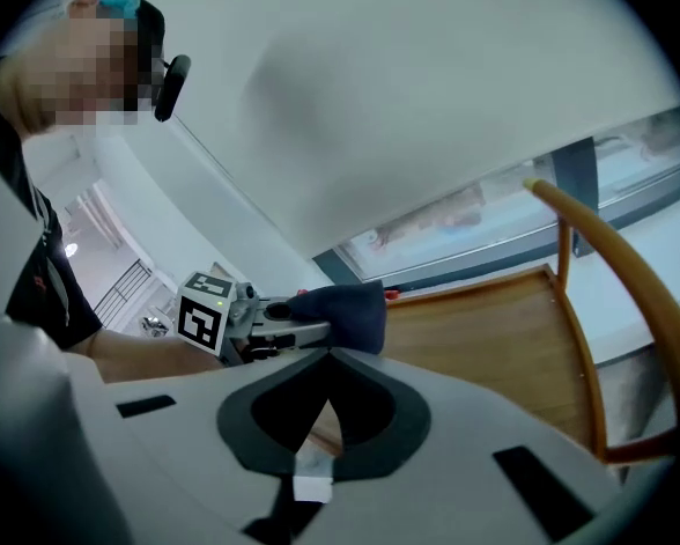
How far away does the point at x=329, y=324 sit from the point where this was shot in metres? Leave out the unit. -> 0.223
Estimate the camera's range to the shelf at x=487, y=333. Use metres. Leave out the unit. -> 0.206
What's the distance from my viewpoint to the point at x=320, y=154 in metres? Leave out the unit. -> 0.382
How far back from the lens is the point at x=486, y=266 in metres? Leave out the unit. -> 0.505
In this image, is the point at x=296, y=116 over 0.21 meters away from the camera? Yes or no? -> Yes
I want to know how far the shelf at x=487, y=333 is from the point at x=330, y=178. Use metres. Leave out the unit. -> 0.466
